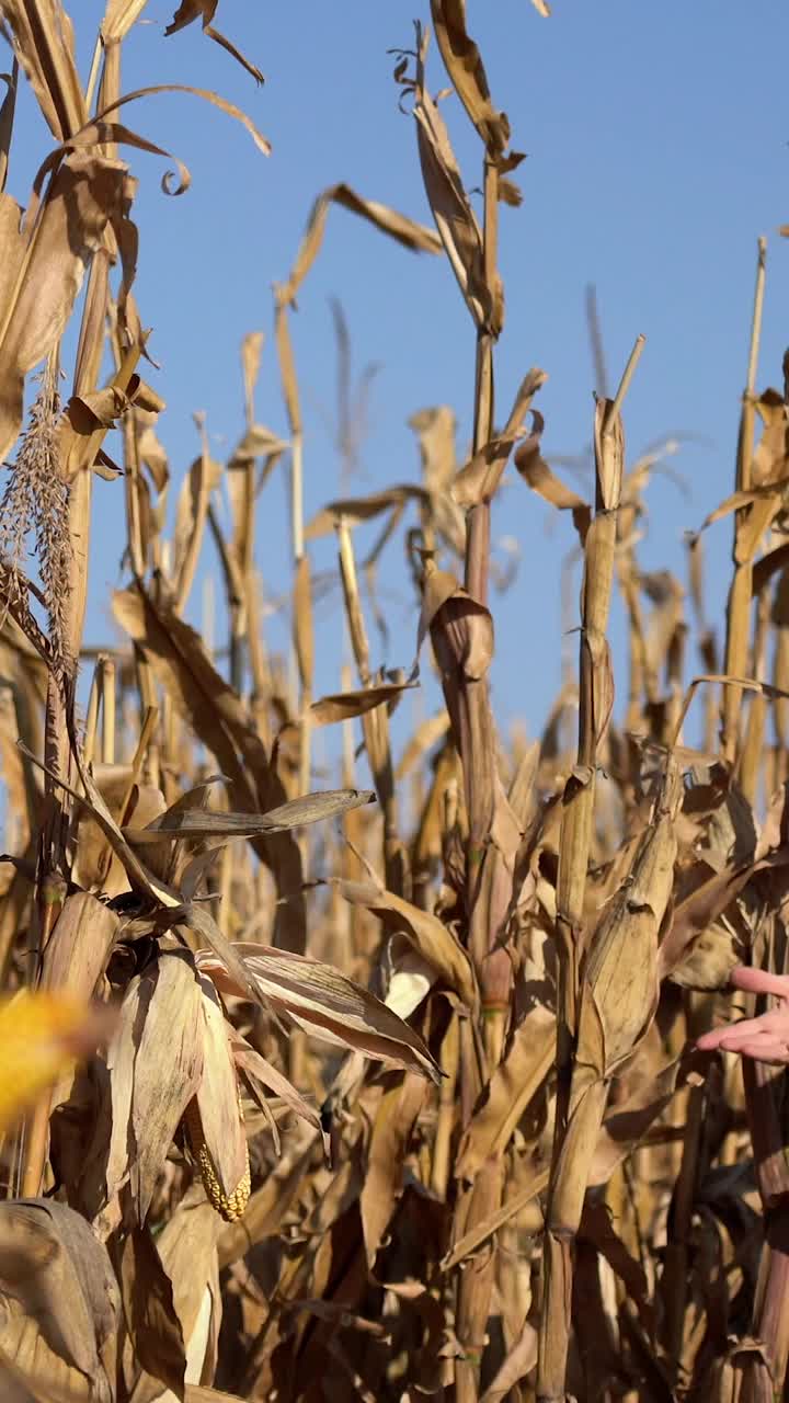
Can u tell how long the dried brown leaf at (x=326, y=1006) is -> 21 centimeters
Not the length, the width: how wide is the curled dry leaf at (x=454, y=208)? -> 4 centimeters
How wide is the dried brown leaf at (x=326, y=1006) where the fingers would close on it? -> 5 centimeters
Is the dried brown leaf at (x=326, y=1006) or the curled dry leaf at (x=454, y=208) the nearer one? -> The dried brown leaf
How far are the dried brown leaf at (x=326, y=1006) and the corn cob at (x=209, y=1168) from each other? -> 15 centimeters
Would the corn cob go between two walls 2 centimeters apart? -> Nope
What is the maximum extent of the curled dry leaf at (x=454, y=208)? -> 30 centimeters
